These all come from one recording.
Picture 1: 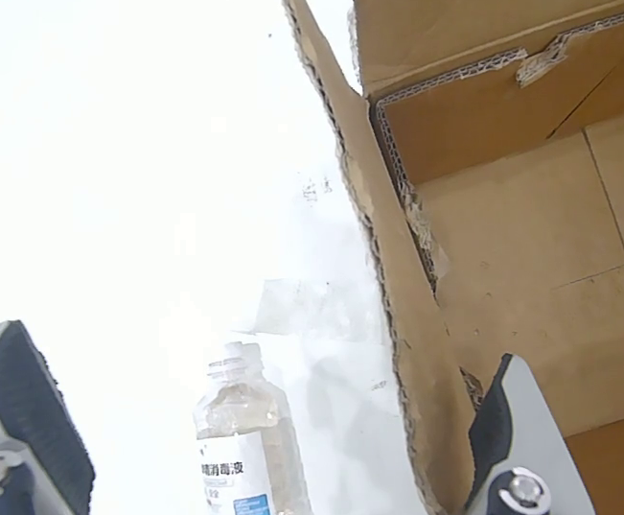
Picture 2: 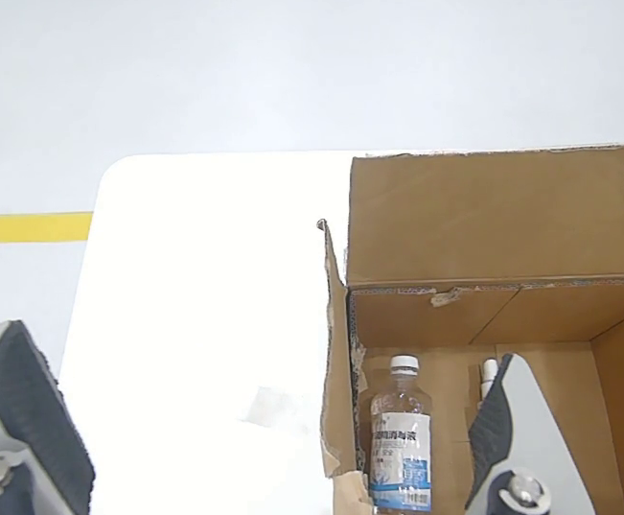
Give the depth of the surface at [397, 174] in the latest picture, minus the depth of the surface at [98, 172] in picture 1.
-0.061 m

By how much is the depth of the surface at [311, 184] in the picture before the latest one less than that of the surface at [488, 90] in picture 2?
1.183 m

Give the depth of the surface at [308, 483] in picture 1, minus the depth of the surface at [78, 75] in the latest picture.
-1.291 m

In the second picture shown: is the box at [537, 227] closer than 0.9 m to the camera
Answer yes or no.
yes

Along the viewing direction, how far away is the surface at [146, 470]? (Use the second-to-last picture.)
0.353 m

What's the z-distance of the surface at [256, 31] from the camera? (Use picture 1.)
0.416 m

